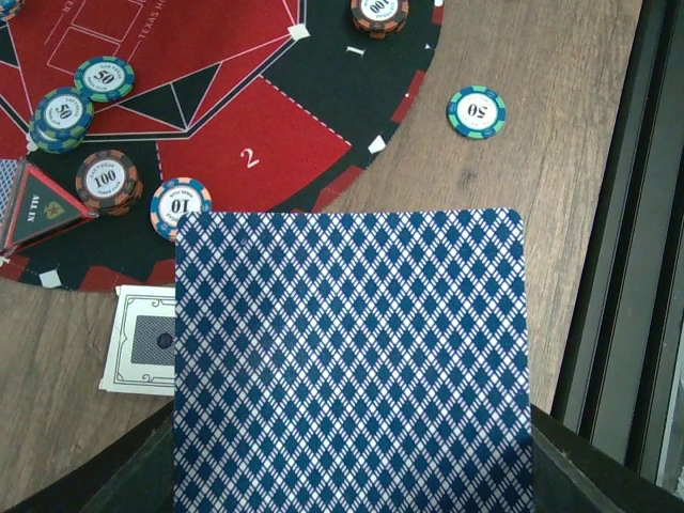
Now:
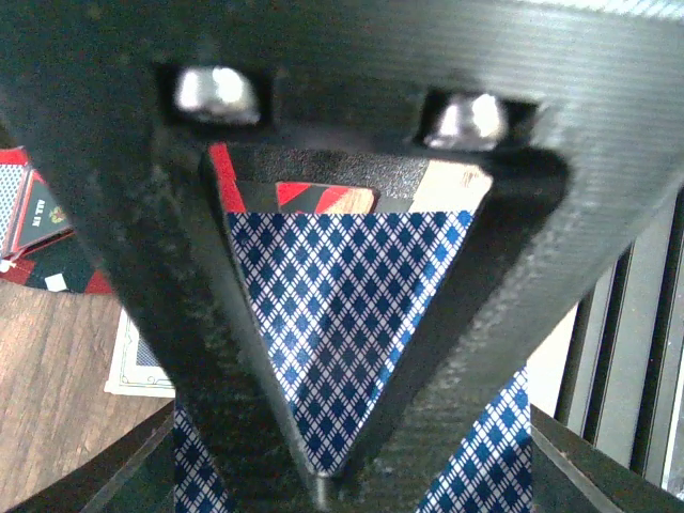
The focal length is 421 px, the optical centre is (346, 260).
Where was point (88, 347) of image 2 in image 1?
[82, 344]
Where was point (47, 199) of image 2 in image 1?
[42, 194]
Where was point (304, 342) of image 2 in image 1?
[303, 342]
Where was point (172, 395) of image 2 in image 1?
[168, 394]
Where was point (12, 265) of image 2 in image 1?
[6, 261]
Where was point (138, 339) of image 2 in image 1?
[133, 336]
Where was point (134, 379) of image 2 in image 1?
[129, 377]
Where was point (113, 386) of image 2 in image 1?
[108, 383]
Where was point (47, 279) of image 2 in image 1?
[41, 275]
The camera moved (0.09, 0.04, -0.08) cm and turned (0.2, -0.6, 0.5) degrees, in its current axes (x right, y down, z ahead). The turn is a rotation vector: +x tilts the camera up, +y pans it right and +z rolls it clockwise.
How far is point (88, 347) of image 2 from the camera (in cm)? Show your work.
Match in image 1: (82, 344)
Lens distortion: small
Corrected for the turn = (82, 344) rotated by (-0.2, 0.6, -0.5) degrees = (89, 347)
Disparity in x = 89 - 88 = 1 px, too small to triangulate
Estimated depth ~ 27.5 cm
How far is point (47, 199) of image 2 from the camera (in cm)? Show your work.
Match in image 1: (42, 194)
Lens distortion: small
Corrected for the turn = (42, 194) rotated by (-0.2, 0.6, -0.5) degrees = (48, 199)
Disparity in x = 48 - 47 = 1 px, too small to triangulate
Estimated depth ~ 28.9 cm
